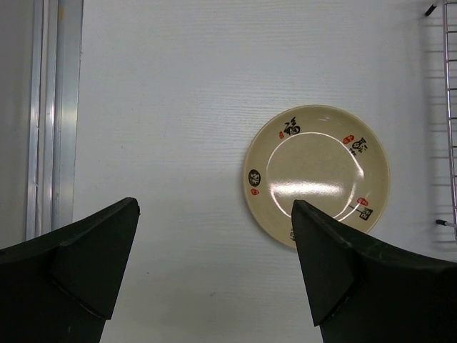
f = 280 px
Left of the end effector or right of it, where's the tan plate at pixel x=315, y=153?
right
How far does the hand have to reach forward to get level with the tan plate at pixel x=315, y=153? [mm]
126
